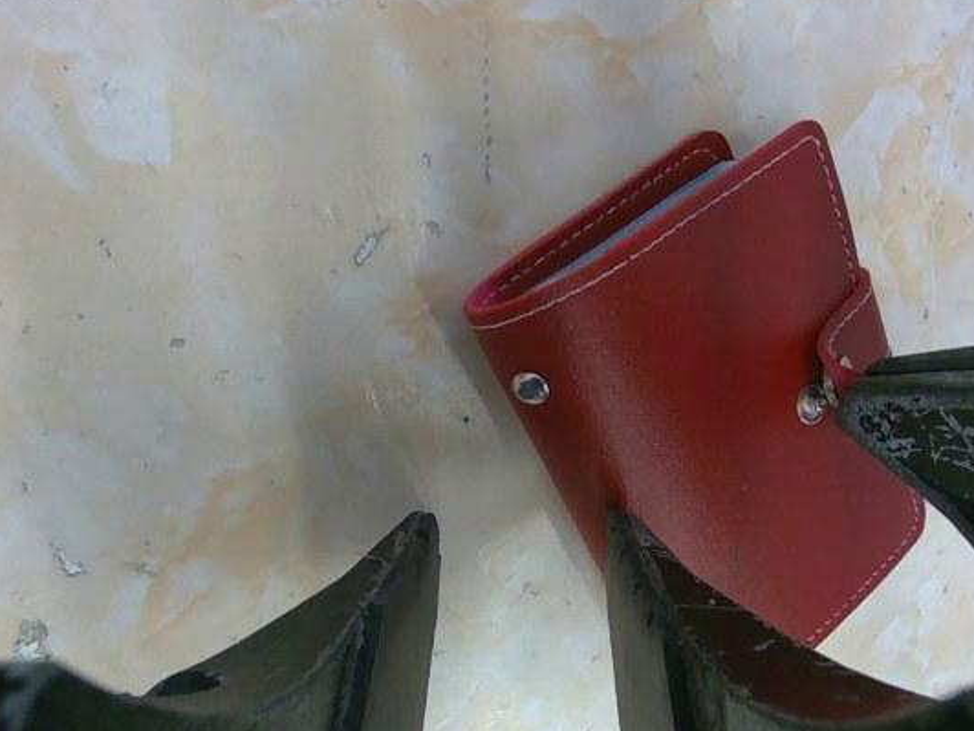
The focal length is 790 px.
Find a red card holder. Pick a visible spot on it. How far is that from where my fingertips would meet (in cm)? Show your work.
Where the fingertips would meet: pixel (517, 532), depth: about 14.9 cm
Red card holder: pixel (658, 327), depth: about 14.1 cm
Forward = object depth - fingertip depth = 14.1 - 14.9 = -0.8 cm
Right of the fingertips: about 2.5 cm
Down from the fingertips: about -3.7 cm
Straight-line distance = sqrt(forward^2 + right^2 + down^2) = sqrt((-0.8)^2 + 2.5^2 + (-3.7)^2) = 4.5 cm
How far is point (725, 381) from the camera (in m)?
0.150
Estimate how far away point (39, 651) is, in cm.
12.9
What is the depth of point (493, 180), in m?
0.145
